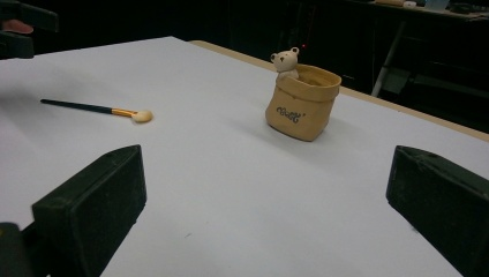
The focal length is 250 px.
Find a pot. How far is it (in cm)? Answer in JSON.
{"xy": [300, 109], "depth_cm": 30.0}
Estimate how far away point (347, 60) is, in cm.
195.4
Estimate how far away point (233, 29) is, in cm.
160.6
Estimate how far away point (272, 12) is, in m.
1.619
